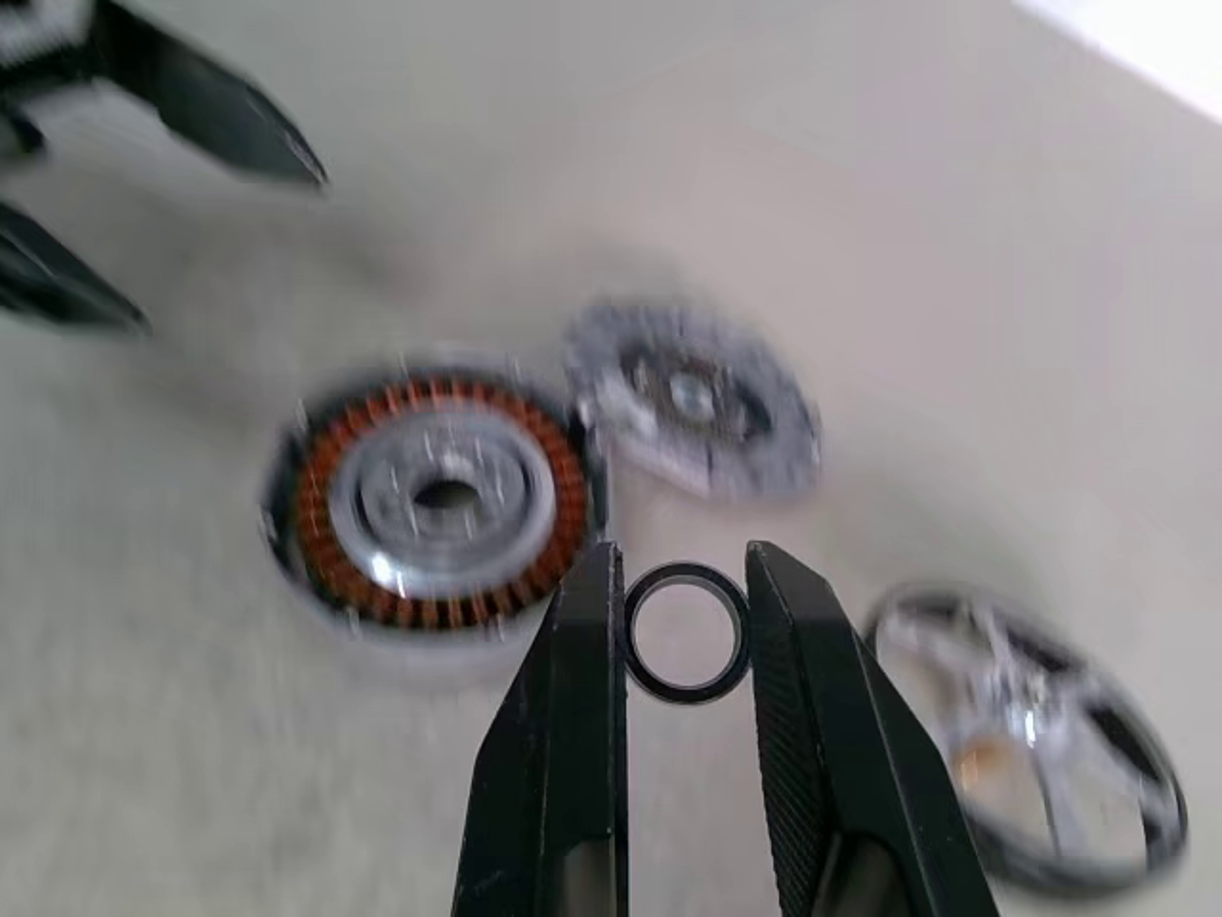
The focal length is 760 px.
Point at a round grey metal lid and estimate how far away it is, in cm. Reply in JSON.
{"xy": [690, 392], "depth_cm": 23.4}
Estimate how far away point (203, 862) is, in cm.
14.9
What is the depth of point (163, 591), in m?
0.181
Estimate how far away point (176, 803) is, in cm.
15.4
